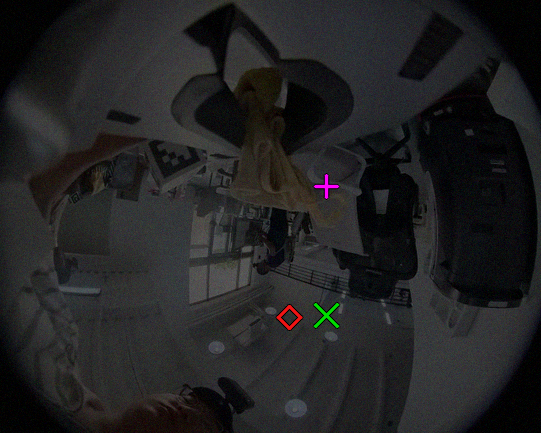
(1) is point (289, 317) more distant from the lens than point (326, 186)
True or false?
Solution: True.
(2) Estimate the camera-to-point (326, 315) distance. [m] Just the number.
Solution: 4.80
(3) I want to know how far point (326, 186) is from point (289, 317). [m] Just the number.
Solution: 7.04
